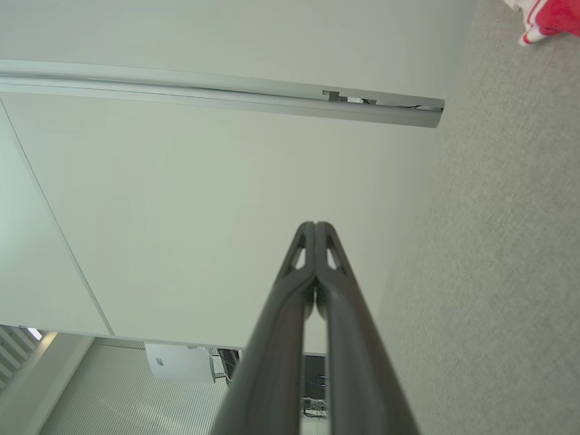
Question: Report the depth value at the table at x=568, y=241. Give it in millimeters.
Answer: Approx. 140 mm.

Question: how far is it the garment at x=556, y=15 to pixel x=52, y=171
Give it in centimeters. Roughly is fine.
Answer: Approx. 100 cm.

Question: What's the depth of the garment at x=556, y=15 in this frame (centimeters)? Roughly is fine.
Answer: Approx. 14 cm.

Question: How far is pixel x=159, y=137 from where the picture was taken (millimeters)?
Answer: Approx. 716 mm.

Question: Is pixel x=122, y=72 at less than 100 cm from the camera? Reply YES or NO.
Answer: YES.

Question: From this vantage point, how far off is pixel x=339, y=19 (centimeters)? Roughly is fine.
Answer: Approx. 53 cm.

